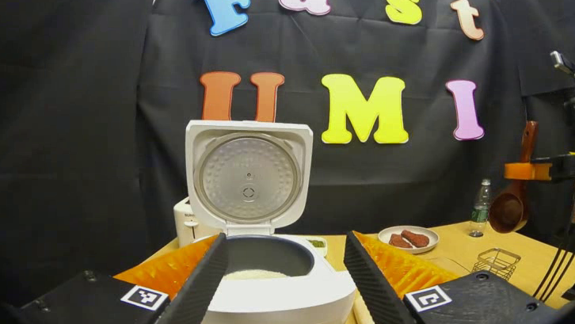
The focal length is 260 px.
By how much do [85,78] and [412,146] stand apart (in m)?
1.163

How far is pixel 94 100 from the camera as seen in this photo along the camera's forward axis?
0.619 meters

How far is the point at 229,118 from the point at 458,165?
0.909m

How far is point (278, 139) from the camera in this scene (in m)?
0.456

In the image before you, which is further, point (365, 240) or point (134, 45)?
point (134, 45)

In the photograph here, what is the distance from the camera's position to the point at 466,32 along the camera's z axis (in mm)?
763

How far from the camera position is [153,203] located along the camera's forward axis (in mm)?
868

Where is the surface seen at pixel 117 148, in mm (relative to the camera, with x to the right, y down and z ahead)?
(-586, -29, 734)

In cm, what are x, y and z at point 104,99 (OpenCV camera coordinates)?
(-61.1, -20.7, 65.7)

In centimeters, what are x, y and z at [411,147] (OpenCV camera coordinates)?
(45.8, -4.8, 85.8)

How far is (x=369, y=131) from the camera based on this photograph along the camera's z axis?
2.847ft

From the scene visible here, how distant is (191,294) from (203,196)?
1.264 ft

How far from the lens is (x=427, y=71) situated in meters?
0.824

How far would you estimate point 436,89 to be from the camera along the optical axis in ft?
2.726

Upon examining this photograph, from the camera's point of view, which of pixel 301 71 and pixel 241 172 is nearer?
pixel 241 172

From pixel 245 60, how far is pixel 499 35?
1185 millimetres

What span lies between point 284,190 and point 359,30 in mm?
767

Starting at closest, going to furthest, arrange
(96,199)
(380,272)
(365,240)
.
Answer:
(380,272) → (365,240) → (96,199)

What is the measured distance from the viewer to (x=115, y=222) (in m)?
0.724

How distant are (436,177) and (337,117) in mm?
474

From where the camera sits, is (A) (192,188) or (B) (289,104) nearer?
(A) (192,188)

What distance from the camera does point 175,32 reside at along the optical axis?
2.642ft

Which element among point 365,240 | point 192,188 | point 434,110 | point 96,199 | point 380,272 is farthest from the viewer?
point 434,110
